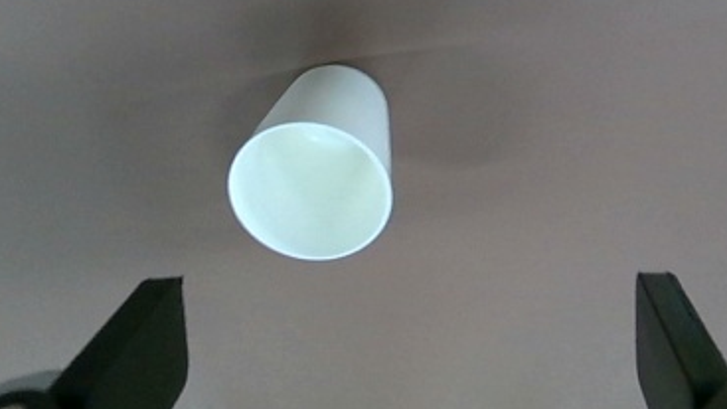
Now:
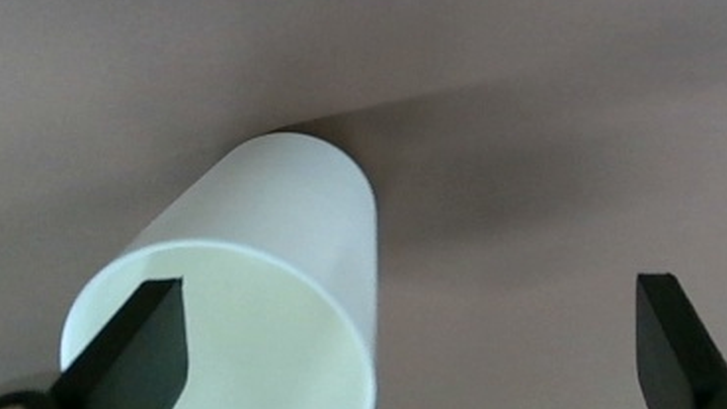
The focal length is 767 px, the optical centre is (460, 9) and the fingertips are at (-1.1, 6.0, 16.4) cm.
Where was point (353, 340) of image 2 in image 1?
[380, 172]
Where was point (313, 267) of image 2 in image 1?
[359, 137]
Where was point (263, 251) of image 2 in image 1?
[335, 129]
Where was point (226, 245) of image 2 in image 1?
[308, 124]
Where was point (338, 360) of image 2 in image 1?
[368, 186]
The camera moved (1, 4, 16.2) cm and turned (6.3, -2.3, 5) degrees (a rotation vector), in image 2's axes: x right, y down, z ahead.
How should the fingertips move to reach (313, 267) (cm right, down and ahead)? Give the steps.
Match in image 1: (359, 137)
Lens distortion: small
With the camera's turn undone = (359, 137) rotated by (-6.3, 2.3, -5) degrees = (403, 232)
Parallax in x = 403 - 313 = 90 px
Pixels from centre = 403 - 460 = -57 px
Depth = (focal length * move right - pixels from centre * move ahead) / parallax = (767 * 1 - (-57) * 16.2) / 90 = (767 - (-923.4)) / 90 = 1690.4 / 90 = 18.8 cm
Right of the camera = (x - centre x) * depth / focal length = (313 - 460) * 18.8 / 767 = -3.6 cm
Down from the camera = (y - centre y) * depth / focal length = (267 - 9) * 18.8 / 767 = 6.3 cm
From the fingertips = (right, down, depth) - fingertips = (-3.6, 6.3, 18.8) - (-1.1, 6.0, 16.4) = (-2.5, 0.3, 2.4) cm
Between the fingers? no
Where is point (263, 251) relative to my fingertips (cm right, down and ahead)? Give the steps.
Match in image 1: (335, 129)
Lens distortion: small
With the camera's turn undone = (335, 129) rotated by (-6.3, 2.3, -5) degrees = (379, 226)
Parallax in x = 379 - 263 = 116 px
Pixels from centre = 379 - 460 = -81 px
Depth = (focal length * move right - pixels from centre * move ahead) / parallax = (767 * 1 - (-81) * 16.2) / 116 = (767 - (-1312.2)) / 116 = 2079.2 / 116 = 17.9 cm
Right of the camera = (x - centre x) * depth / focal length = (263 - 460) * 17.9 / 767 = -4.6 cm
Down from the camera = (y - centre y) * depth / focal length = (251 - 9) * 17.9 / 767 = 5.6 cm
From the fingertips = (right, down, depth) - fingertips = (-4.6, 5.6, 17.9) - (-1.1, 6.0, 16.4) = (-3.5, -0.4, 1.5) cm
Between the fingers? no
